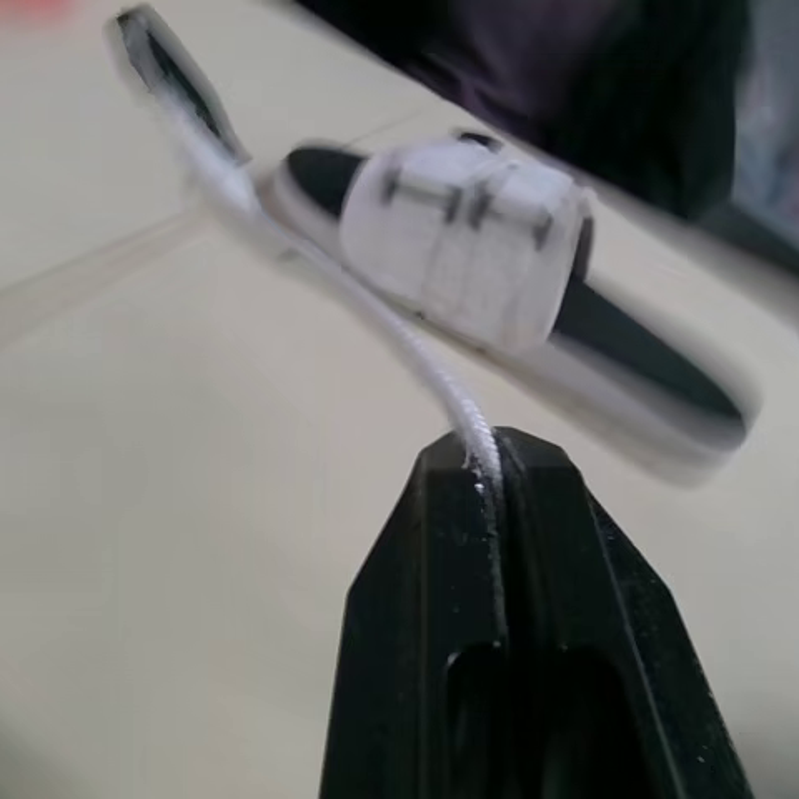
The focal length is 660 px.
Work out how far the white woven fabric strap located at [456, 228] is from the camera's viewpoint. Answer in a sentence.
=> From the viewpoint of this photo, the white woven fabric strap located at [456, 228] is 29 centimeters away.
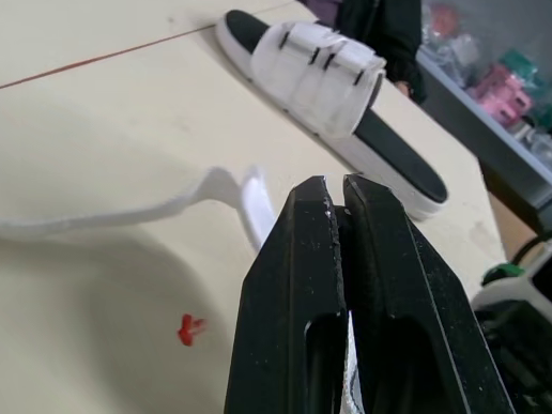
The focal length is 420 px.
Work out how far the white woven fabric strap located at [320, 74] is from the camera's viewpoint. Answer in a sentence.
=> From the viewpoint of this photo, the white woven fabric strap located at [320, 74] is 35 centimeters away.
